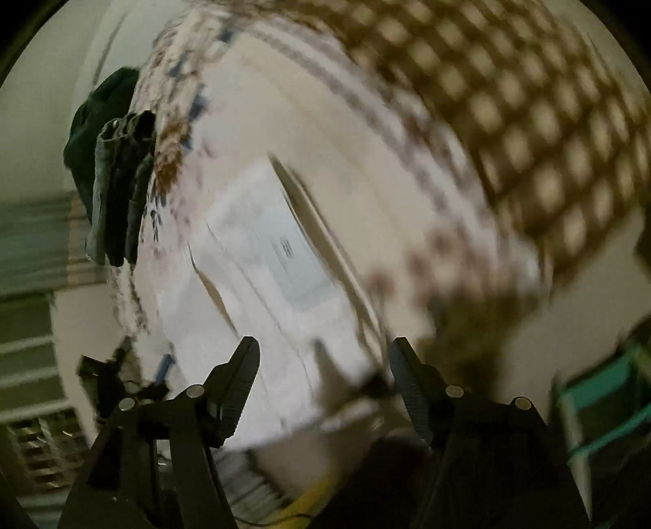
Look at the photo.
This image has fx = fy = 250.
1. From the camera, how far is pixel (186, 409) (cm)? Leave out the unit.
6.0
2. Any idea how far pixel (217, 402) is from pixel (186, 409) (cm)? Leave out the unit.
1.1
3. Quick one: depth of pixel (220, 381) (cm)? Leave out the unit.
7.4
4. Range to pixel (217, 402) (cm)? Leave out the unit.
6.5
